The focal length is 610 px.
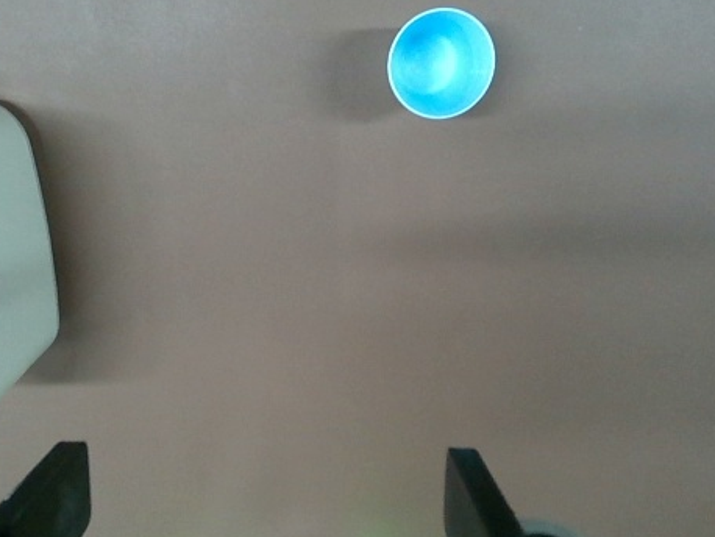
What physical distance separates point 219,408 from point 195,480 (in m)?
0.10

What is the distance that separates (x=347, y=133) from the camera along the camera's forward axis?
1.752 ft

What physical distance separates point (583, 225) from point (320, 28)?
29.5cm

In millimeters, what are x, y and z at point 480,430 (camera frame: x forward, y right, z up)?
(642, 125, -167)

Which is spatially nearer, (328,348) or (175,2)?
(175,2)

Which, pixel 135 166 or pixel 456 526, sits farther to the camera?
pixel 135 166

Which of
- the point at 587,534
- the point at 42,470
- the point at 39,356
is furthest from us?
the point at 587,534

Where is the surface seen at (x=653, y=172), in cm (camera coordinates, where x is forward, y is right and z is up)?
(55.6, 26.2, 8.6)

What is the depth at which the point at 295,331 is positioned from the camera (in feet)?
1.96

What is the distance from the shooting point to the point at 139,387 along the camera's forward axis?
0.61 metres

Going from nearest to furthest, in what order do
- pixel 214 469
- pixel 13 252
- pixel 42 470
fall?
pixel 42 470 < pixel 13 252 < pixel 214 469

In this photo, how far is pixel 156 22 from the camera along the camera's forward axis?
495mm

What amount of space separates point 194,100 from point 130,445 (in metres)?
0.37

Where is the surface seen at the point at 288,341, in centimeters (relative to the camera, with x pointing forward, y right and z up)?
(60.1, -7.0, -7.2)

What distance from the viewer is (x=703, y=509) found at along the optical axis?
684 mm

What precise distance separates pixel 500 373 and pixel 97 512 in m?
0.47

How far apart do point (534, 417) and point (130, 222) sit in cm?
44.8

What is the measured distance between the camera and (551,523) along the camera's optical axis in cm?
68.5

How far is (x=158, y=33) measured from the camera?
0.50 meters

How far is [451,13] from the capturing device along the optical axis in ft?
1.47

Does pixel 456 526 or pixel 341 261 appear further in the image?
pixel 341 261

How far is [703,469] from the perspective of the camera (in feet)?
2.18

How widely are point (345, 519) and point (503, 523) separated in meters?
0.60
